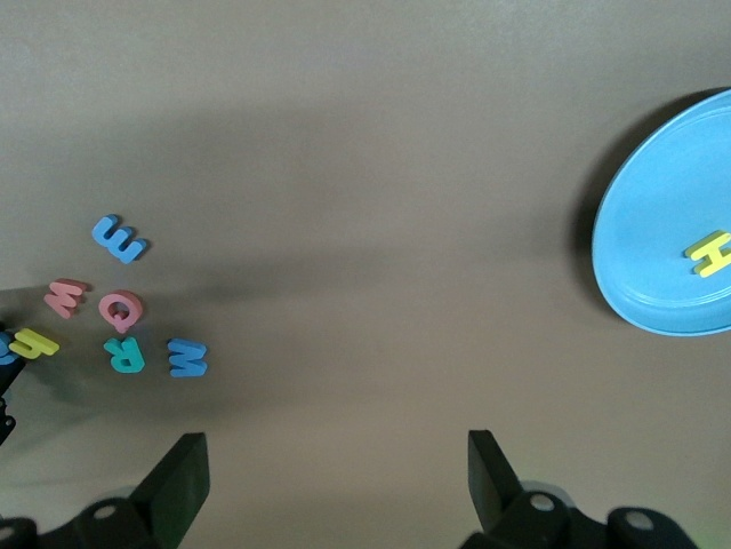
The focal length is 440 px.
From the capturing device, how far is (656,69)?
30.2 centimetres

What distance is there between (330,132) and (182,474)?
252 mm

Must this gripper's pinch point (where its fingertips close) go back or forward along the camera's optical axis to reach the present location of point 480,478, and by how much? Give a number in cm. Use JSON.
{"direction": "back", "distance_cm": 3.2}

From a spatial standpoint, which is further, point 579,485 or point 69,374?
point 579,485

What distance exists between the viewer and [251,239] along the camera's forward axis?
1.162 ft

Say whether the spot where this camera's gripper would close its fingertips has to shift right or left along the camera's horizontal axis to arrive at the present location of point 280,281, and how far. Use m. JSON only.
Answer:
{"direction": "left", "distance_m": 0.062}

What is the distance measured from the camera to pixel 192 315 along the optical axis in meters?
0.384

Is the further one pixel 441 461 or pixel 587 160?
pixel 441 461

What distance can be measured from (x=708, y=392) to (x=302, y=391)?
0.396 m

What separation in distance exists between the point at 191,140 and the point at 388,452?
35.0 centimetres

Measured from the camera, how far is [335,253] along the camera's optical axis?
36.0cm

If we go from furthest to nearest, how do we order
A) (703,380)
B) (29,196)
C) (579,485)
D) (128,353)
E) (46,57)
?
(579,485)
(703,380)
(128,353)
(29,196)
(46,57)

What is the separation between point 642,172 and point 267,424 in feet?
1.302

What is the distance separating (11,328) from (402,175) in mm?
368

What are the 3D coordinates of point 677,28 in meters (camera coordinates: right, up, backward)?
(0.206, 0.165, -0.291)

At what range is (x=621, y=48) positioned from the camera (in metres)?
0.296

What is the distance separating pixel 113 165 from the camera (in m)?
0.327

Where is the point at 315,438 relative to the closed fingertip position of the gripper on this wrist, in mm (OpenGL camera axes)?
(-42, -106, -286)

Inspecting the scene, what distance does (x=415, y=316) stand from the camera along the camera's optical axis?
387mm

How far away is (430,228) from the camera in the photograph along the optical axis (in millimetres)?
351

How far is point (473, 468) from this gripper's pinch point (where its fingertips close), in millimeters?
51

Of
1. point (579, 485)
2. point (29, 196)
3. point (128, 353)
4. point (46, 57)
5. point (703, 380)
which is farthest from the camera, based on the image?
point (579, 485)

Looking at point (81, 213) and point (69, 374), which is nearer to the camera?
point (81, 213)

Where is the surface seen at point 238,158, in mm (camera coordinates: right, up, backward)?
(-96, 87, -327)

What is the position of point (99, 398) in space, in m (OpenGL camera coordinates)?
(-0.260, -0.119, -0.425)

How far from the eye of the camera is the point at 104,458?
46.1 cm

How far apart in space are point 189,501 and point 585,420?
42.1 centimetres
